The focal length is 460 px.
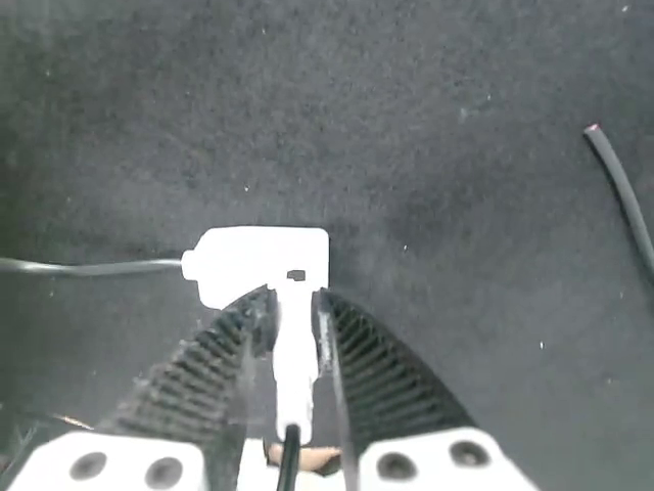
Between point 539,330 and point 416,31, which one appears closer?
point 416,31

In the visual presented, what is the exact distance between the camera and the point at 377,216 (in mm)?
177

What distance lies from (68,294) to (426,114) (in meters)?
0.165

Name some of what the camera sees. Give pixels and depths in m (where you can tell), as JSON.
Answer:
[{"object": "white outlet socket", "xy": [261, 265]}, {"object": "white two-prong plug", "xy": [292, 357], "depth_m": 0.122}]

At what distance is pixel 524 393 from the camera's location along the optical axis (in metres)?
0.215

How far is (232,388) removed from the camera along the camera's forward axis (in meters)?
0.093

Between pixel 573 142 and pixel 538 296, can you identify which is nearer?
pixel 573 142

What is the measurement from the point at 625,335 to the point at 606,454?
0.077m

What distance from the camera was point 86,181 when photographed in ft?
0.577

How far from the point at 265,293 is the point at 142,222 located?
79 mm

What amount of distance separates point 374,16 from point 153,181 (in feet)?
0.319

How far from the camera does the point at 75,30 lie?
0.152 metres

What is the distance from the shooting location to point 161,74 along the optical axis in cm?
15.7

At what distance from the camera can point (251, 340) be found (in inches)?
4.36

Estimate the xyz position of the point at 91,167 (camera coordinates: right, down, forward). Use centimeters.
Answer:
(-8.6, -2.7, 17.3)

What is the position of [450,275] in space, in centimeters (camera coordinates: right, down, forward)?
(5.2, 1.5, 18.8)

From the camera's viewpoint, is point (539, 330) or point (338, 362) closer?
point (338, 362)

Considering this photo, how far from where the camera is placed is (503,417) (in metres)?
0.223
